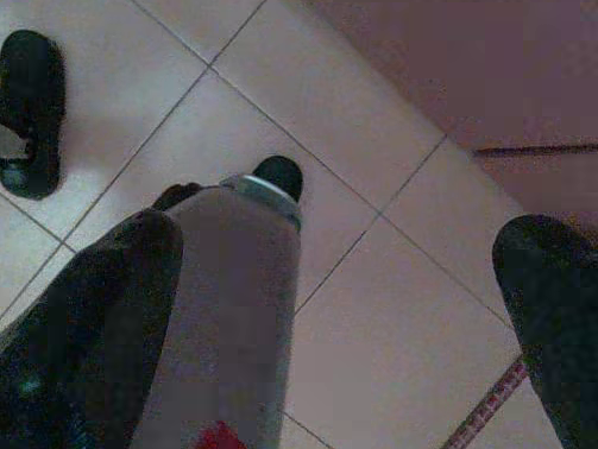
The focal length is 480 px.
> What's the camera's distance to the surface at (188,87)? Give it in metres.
About 0.584 m from the camera.
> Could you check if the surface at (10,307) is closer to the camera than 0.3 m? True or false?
False
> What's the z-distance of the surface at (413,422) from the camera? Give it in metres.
Depth: 0.683 m.
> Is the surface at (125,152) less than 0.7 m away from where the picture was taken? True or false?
True
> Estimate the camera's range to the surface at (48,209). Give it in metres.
Roughly 0.591 m from the viewpoint.
